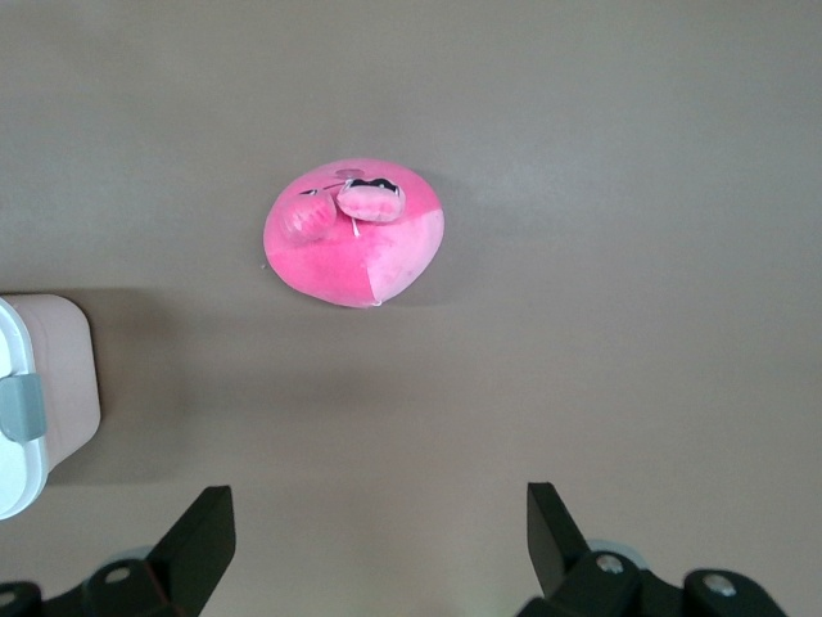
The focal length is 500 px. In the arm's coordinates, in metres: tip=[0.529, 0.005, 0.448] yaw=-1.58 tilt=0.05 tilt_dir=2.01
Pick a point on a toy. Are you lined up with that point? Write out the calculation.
Toy: pixel (357, 234)
Spot straight below the gripper: (416, 309)
Error right in the image ≈ -0.049 m
Error up in the image ≈ 0.089 m
Image right, in the arm's axes = (cos(yaw), sin(yaw)) = (cos(-1.58), sin(-1.58)) = (-0.009, -1.000)
Image up, in the arm's axes = (-sin(yaw), cos(yaw)) = (1.000, -0.009)
Move = error right × image right + error up × image up = -0.049 × (-0.009, -1.000) + 0.089 × (1.000, -0.009) = (0.089, 0.048) m
Goal = tip + move = (0.529, 0.005) + (0.089, 0.048) = (0.618, 0.053) m
Distance to move = √(0.089² + 0.048²) = 0.101 m
Lined up (within 0.02 m)? 0.101 ≥ 0.02, so no
